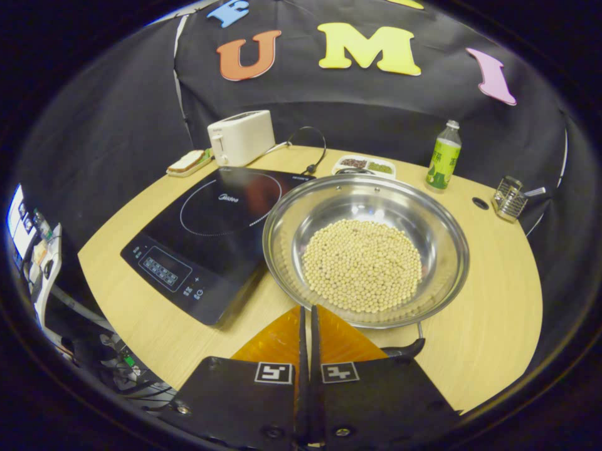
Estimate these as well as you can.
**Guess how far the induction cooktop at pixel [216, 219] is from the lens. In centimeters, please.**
It's 32.0 centimeters away.

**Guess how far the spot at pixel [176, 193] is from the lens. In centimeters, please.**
It's 49.2 centimeters away.

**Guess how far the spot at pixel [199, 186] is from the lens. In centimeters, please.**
It's 40.8 centimeters away.

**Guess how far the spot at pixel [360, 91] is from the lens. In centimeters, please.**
It's 54.8 centimeters away.

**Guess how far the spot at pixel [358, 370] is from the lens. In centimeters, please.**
It's 6.1 centimeters away.

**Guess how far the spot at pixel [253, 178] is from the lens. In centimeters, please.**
It's 41.6 centimeters away.

